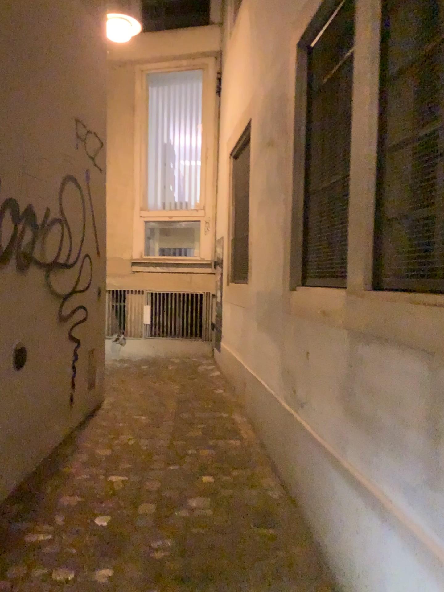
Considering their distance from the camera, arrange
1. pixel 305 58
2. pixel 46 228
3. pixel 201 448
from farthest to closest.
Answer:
pixel 201 448 → pixel 46 228 → pixel 305 58

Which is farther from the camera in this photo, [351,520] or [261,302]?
[261,302]

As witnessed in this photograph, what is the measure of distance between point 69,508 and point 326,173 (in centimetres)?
199

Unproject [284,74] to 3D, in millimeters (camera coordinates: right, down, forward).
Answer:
(366, -1245, 2828)

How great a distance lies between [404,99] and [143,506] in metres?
2.09

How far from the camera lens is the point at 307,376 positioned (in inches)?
90.7

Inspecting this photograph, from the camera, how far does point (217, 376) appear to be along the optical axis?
4.72m

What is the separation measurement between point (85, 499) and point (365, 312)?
5.48 feet

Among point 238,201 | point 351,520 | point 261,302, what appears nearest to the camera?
point 351,520

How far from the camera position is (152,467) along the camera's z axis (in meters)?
2.80

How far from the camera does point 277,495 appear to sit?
2506 millimetres

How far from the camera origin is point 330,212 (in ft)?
7.26

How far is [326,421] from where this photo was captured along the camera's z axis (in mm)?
2027

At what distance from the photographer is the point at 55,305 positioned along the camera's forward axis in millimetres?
2945

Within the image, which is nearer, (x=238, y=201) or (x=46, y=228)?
(x=46, y=228)

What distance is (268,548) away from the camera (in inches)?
81.7

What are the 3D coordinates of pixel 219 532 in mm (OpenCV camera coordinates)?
(-6, 1087, 2195)

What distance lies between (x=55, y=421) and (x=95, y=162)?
6.07ft

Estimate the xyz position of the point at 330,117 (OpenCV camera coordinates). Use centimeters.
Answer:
(50, -79, 225)

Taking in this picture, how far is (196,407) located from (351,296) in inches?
91.4

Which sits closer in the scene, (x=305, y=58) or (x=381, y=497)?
(x=381, y=497)

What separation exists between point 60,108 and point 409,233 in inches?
89.0

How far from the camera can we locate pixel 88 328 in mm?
3561
